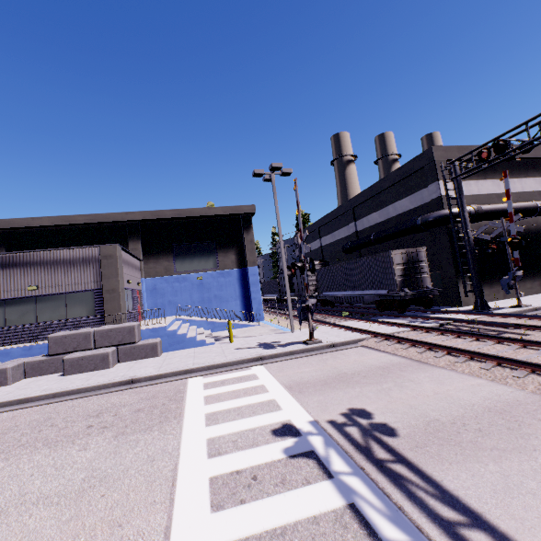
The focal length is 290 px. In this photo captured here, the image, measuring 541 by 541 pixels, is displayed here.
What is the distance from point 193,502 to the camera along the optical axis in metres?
4.42

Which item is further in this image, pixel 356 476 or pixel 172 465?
pixel 172 465

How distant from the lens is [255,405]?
7.85 metres

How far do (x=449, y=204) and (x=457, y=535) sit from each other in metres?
18.0

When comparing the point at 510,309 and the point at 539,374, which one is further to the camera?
the point at 510,309

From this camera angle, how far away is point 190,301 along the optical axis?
26.1 m

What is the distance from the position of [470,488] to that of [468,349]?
7084 millimetres

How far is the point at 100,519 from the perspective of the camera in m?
4.29

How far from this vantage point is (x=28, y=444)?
703cm

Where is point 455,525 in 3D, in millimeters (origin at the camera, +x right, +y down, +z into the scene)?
(2140, 2947, 3564)

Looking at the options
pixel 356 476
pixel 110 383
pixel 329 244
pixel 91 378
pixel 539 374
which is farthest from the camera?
pixel 329 244

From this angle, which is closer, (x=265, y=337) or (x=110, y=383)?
(x=110, y=383)

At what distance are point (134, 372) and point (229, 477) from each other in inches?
345

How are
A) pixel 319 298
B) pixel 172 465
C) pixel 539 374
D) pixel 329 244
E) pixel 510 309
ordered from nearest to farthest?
1. pixel 172 465
2. pixel 539 374
3. pixel 510 309
4. pixel 319 298
5. pixel 329 244

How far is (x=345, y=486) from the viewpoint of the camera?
442 cm

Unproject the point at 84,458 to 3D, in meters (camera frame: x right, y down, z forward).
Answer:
(-3.83, 3.85, 6.08)

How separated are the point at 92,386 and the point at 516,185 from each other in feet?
95.0

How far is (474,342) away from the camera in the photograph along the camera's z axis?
10.8 metres

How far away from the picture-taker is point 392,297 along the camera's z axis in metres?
18.8

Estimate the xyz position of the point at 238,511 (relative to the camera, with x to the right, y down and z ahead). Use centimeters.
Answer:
(-44, 331, 416)

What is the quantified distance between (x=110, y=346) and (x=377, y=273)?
54.2 feet

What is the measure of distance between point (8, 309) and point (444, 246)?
26.7 metres

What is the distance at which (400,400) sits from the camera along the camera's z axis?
7.10 metres
